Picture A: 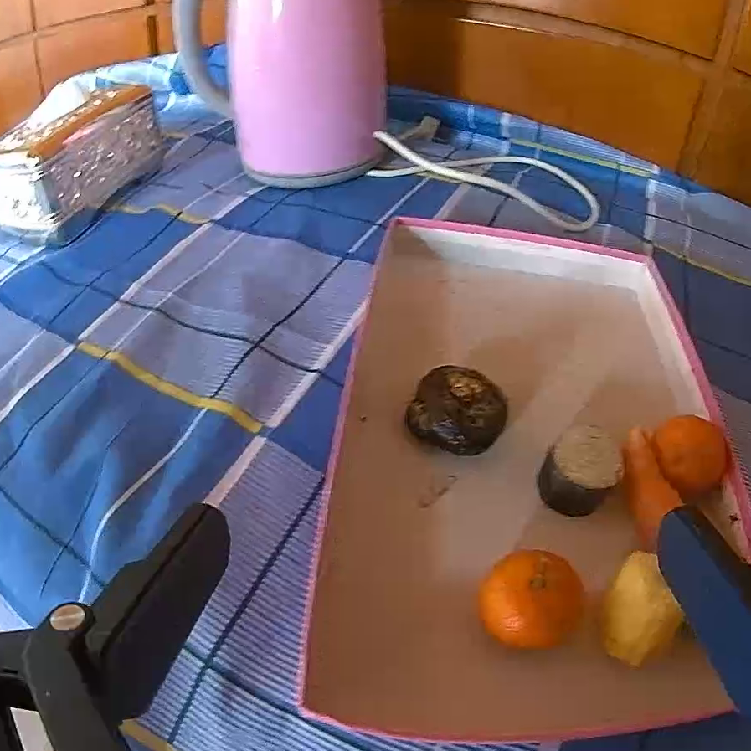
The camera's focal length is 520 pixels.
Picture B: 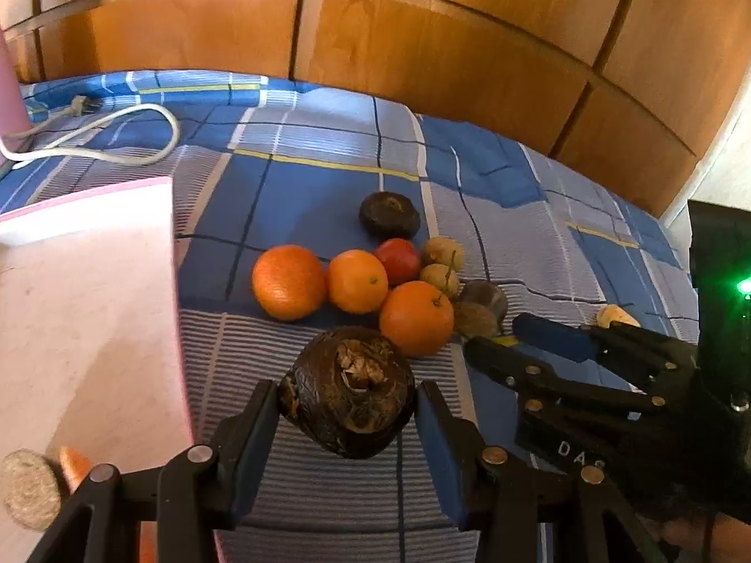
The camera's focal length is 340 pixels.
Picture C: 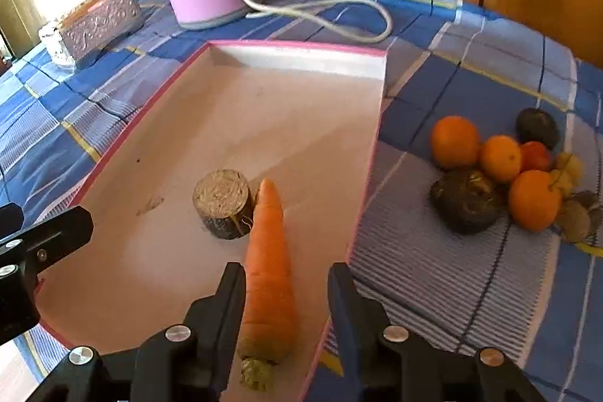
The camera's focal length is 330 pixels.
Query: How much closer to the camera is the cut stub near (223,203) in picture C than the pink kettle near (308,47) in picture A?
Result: 0.171 m
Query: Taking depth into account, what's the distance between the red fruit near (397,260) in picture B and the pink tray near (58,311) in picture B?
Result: around 0.209 m
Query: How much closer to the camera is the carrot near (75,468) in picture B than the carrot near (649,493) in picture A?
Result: 0.126 m
